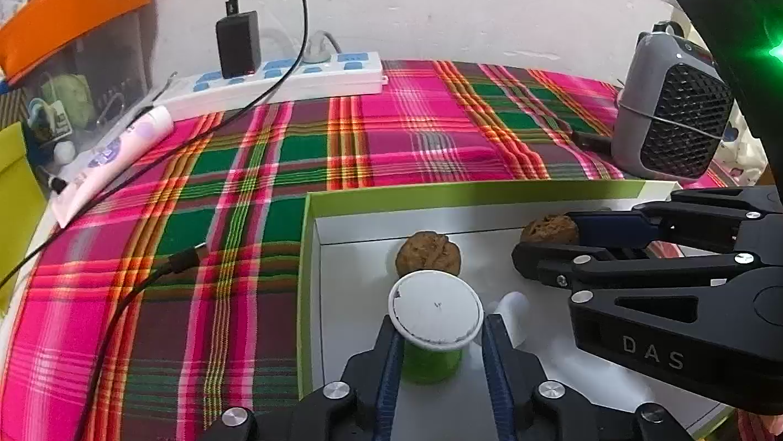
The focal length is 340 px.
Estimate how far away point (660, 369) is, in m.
0.069
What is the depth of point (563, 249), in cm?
13.8
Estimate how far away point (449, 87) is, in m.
0.345
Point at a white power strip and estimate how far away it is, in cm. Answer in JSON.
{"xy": [351, 73], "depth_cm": 29.0}
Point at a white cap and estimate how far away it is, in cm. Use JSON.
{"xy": [437, 310], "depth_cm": 11.1}
